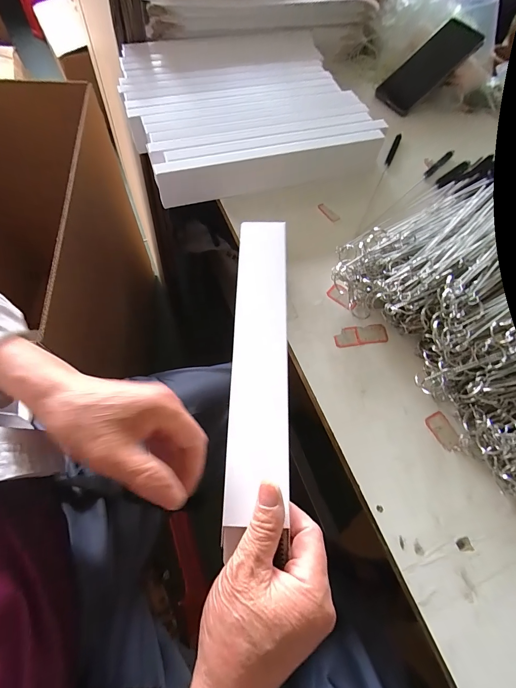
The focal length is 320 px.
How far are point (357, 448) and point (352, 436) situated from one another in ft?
0.039

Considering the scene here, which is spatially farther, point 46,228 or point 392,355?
point 46,228

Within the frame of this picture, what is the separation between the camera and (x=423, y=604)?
258 millimetres

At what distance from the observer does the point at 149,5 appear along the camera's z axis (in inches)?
19.39

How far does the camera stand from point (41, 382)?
235 millimetres

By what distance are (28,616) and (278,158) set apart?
19.22 inches

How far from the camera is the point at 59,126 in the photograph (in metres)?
0.760

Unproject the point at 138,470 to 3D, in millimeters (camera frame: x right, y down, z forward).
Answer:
(-84, 88, 224)

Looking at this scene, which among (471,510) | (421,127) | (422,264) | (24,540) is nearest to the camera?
(24,540)

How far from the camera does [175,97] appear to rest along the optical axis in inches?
17.16

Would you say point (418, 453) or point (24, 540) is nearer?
point (24, 540)

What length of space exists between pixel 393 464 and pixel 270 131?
1.379 ft

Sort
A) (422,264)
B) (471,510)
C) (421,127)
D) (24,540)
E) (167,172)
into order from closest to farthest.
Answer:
(24,540) < (471,510) < (422,264) < (167,172) < (421,127)

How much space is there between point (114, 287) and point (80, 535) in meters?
1.006

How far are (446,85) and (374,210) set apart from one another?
288mm

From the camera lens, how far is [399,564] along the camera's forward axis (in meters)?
0.269

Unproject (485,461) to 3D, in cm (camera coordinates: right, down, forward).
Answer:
(21.7, 11.2, 30.6)

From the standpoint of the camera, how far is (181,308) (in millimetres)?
1206

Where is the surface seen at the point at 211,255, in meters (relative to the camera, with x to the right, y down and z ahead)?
(-0.151, -0.289, 1.050)

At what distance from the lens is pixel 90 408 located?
22.9 cm

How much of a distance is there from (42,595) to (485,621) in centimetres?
33.3

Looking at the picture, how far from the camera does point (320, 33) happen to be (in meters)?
0.535

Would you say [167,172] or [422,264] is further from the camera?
[167,172]
